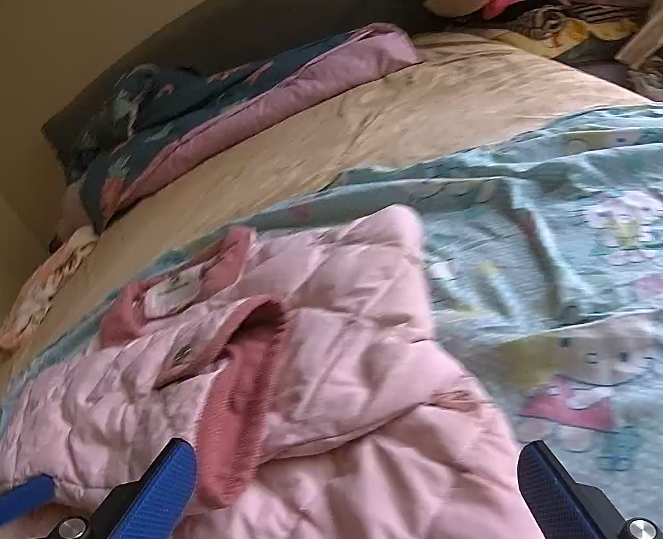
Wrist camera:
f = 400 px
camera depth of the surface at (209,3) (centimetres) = 157.7
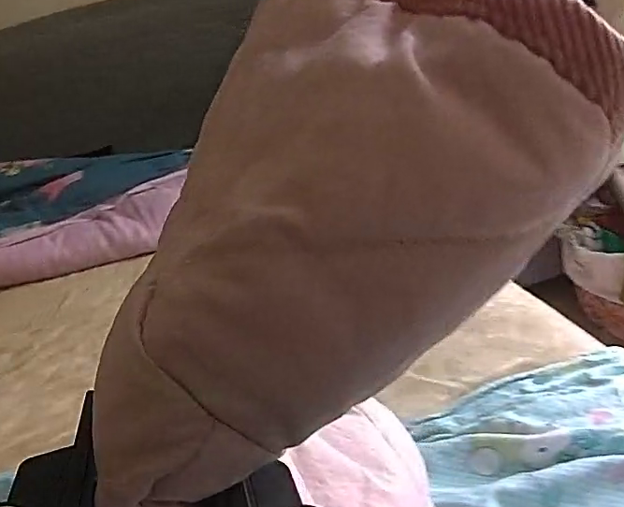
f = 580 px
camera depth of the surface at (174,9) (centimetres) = 179.5
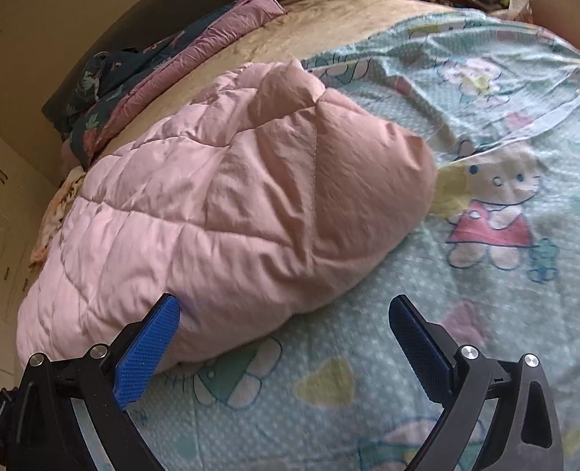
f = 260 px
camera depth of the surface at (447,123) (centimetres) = 16.6
